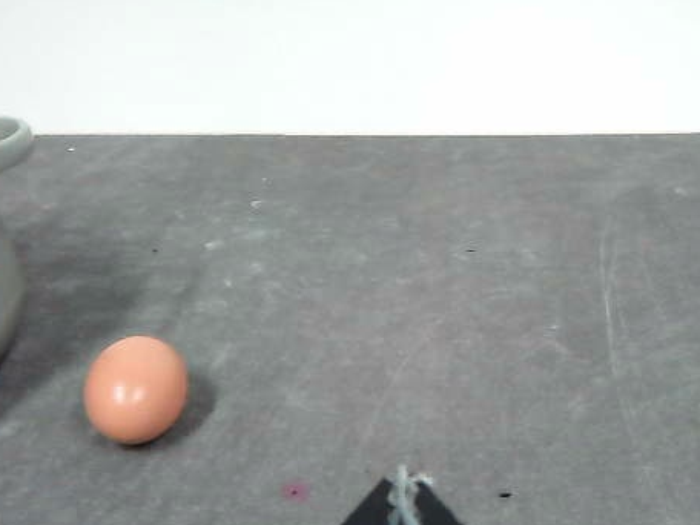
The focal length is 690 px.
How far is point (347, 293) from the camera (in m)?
0.437
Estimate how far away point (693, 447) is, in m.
0.316
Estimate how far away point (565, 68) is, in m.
0.684
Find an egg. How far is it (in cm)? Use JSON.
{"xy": [135, 389], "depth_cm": 30.1}
